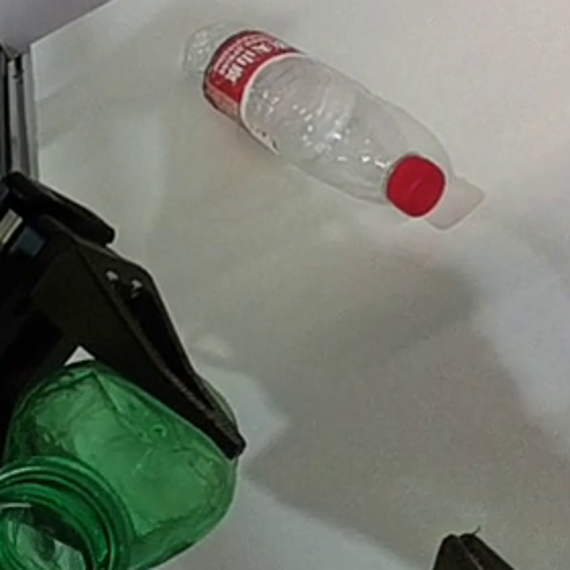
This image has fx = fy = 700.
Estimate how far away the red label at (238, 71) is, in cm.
47.4
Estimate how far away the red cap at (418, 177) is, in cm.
38.2
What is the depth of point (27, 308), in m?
0.199
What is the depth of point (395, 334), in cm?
35.7
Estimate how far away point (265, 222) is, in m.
0.438
